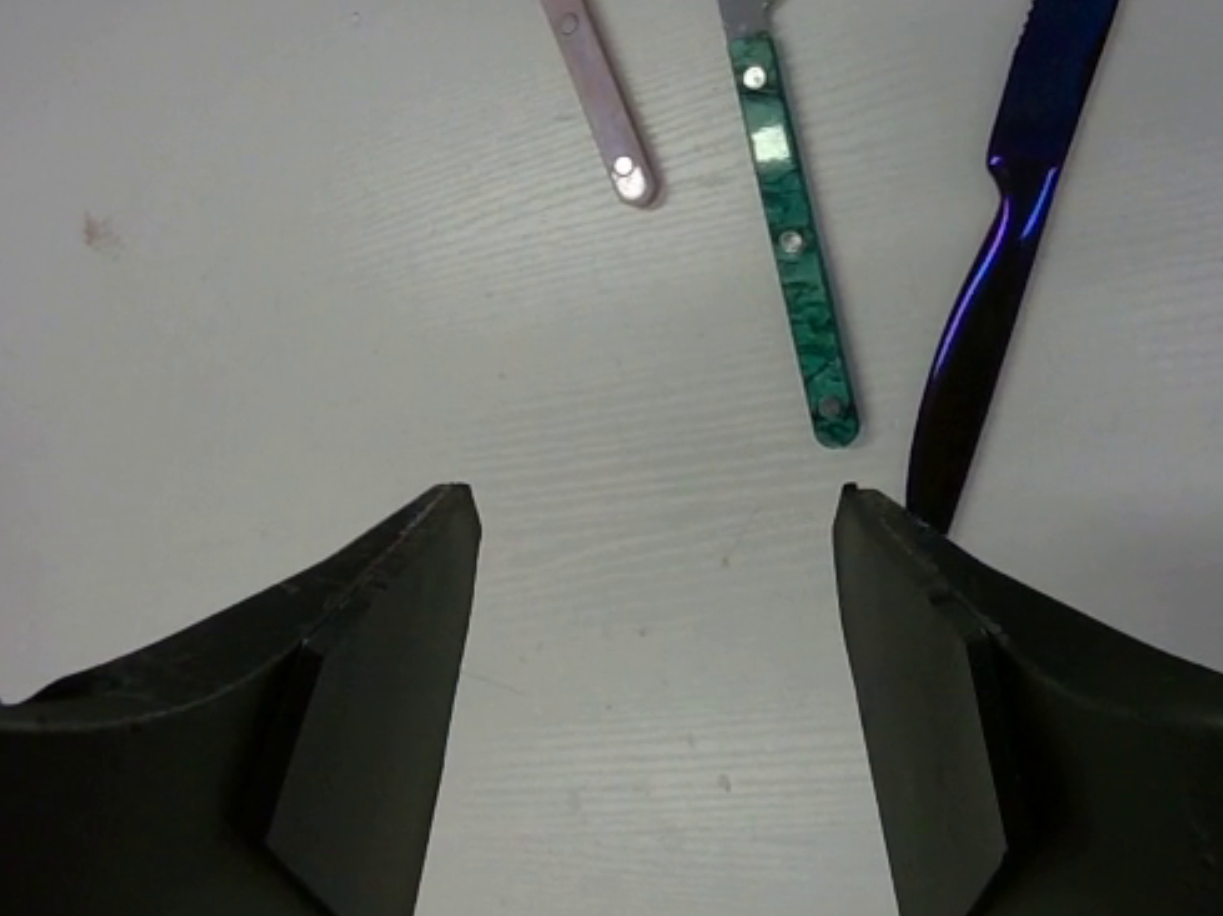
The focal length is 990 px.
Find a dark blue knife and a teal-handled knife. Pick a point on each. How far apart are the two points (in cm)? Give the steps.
Dark blue knife: at (1034, 126), depth ~ 24.5 cm
Teal-handled knife: at (789, 238), depth ~ 26.6 cm
Offset in the image plane ~ 6.4 cm
Depth offset = 26.6 - 24.5 = 2.1 cm
Distance = sqrt(offset in the image plane**2 + depth offset**2) = sqrt(6.4**2 + 2.1**2) = 6.7 cm
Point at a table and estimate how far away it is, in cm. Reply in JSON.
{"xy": [160, 151], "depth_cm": 35.8}
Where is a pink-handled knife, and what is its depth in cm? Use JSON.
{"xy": [572, 26], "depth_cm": 28.6}
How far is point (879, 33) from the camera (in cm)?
26.0
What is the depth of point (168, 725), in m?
0.060
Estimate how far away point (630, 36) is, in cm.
28.6
